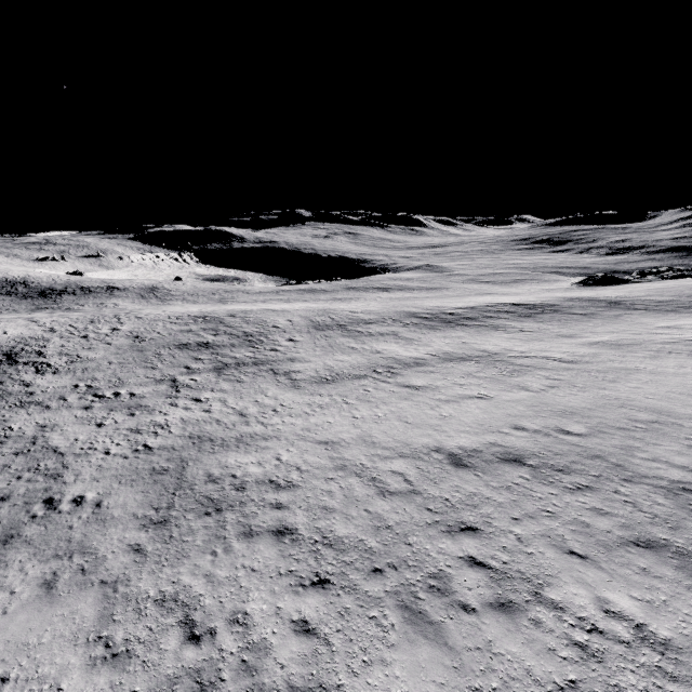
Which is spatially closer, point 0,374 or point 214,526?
point 214,526

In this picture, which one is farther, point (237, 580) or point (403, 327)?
point (403, 327)

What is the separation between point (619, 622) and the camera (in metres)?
6.65

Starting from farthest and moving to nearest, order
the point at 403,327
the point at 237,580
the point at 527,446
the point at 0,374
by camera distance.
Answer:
the point at 403,327, the point at 0,374, the point at 527,446, the point at 237,580

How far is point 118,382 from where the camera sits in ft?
79.5

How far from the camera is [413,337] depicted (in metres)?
32.8

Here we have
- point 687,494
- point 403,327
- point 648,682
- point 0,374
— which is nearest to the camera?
point 648,682

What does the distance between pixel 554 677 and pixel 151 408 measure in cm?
2072

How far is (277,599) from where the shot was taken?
7.85m

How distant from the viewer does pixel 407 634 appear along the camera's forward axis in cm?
683

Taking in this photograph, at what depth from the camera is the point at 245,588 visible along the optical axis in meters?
8.22

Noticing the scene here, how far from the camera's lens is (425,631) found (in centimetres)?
684

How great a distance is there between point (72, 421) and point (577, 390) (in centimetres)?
2703

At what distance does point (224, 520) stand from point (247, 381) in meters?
13.6

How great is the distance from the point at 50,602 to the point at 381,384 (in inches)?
653

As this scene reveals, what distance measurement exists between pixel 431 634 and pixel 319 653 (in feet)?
7.26

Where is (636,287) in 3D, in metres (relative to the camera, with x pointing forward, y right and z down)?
(57.06, 47.88, -9.72)

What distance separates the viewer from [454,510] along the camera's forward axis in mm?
10023

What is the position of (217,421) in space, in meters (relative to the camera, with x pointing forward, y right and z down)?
(18.08, -6.69, 3.93)

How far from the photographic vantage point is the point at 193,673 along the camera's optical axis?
258 inches

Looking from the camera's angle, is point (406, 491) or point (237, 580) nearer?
point (237, 580)

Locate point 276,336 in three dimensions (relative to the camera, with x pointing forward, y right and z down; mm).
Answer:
(34281, -6910, -911)

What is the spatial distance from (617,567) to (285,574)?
25.1 ft
